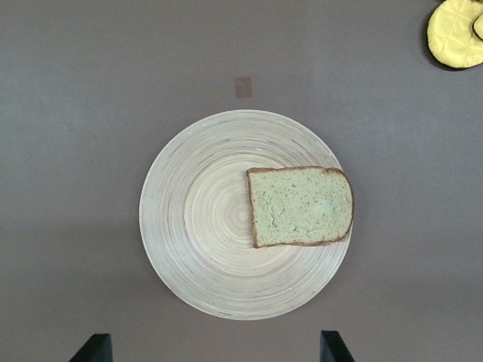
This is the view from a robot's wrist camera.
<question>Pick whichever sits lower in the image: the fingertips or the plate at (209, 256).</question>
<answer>the fingertips</answer>
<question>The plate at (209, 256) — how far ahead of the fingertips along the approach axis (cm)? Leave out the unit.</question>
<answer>36.3</answer>
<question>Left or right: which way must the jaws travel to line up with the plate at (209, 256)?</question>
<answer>left</answer>
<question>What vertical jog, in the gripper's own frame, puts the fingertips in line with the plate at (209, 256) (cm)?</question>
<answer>4.6 down</answer>
